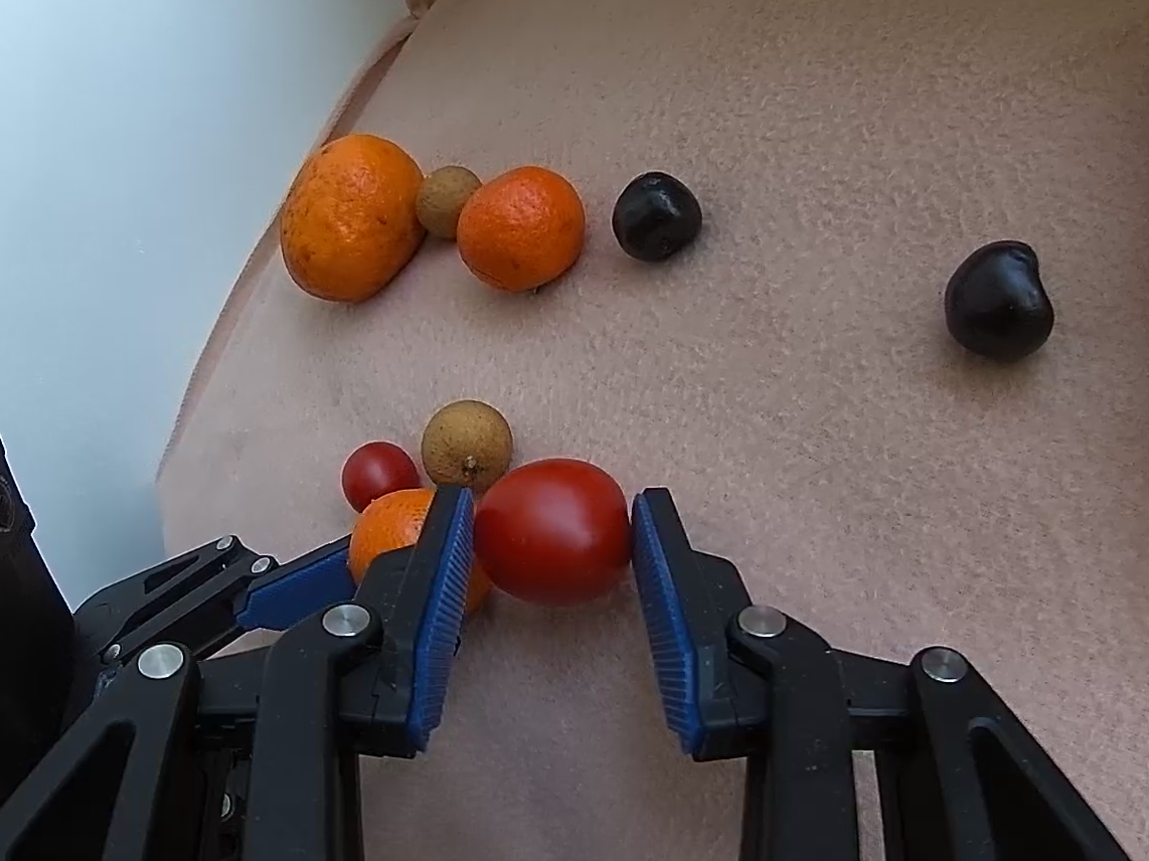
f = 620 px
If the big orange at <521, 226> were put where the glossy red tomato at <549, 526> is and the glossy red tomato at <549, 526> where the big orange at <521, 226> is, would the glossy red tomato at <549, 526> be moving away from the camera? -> yes
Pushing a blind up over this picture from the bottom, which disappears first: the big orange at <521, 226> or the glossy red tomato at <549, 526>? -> the glossy red tomato
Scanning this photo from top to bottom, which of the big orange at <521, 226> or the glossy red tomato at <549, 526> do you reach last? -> the glossy red tomato
